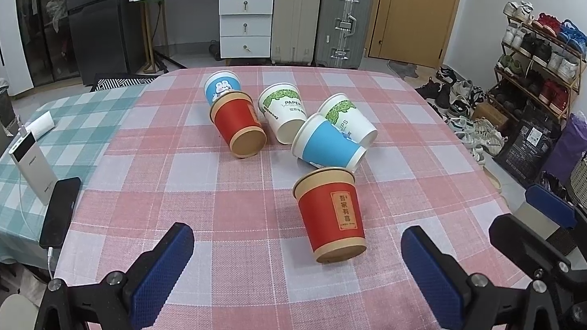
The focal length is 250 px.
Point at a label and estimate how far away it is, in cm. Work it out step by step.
Pixel: (344, 211)
Opposite edges: (339, 191), (349, 229)
Apparent span = √((349 − 339)² + (229 − 191)²) = 39 px
Physical span ≈ 4.0 cm
Depth = focal length × physical span / apparent span = 250 × 4.0 / 39 = 25.6 cm
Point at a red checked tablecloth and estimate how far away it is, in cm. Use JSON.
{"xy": [238, 305], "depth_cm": 21.2}
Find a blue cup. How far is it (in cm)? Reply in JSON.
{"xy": [328, 143], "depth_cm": 32.7}
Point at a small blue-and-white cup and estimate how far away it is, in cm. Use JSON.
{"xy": [221, 86], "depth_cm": 41.3}
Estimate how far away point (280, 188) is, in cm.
33.6
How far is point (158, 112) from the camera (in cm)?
45.1
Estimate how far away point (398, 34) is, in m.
2.403
